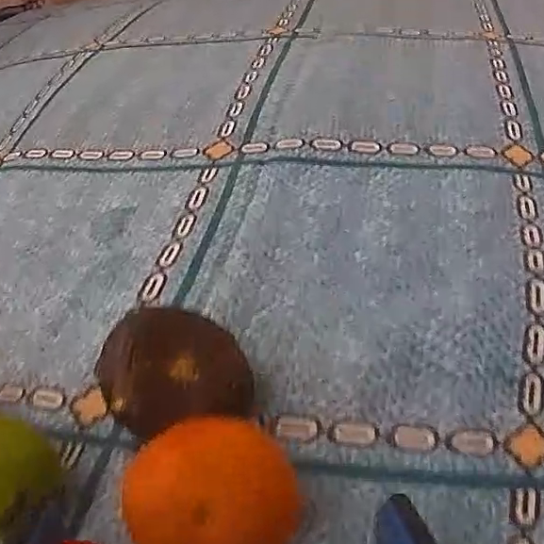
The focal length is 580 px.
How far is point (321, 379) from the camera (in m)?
0.161
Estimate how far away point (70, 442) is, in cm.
16.9
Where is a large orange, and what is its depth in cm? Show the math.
Position in the image: (208, 491)
Endpoints: (133, 541), (289, 463)
Apparent size = √((289 - 133)² + (541 - 463)²) = 174 px
Real size ≈ 3.8 cm
Depth = focal length × real size / apparent size = 580 × 3.8 / 174 = 12.7 cm
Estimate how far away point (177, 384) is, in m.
0.147
